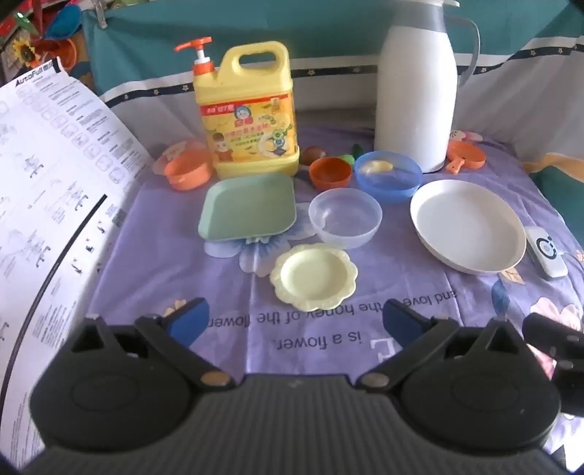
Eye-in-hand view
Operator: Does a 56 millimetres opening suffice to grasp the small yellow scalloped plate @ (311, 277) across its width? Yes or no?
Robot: no
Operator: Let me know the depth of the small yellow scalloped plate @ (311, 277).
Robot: approximately 315 millimetres
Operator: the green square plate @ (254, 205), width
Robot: approximately 144 millimetres
